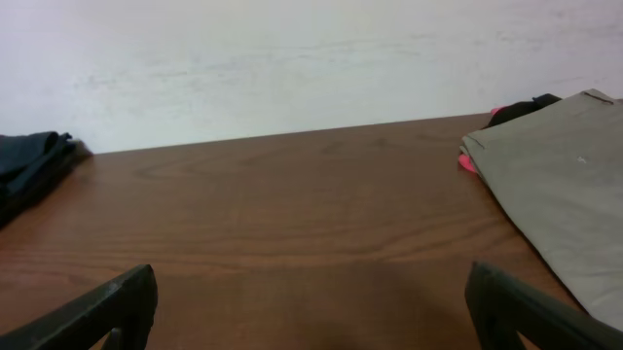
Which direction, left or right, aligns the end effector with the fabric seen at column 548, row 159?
Right

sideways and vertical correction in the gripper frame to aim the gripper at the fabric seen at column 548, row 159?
301 mm to the right, then 77 mm down

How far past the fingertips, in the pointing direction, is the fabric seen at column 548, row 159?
About 298 mm

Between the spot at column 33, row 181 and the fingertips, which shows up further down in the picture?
The fingertips

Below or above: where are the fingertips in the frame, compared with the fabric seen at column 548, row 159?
Below

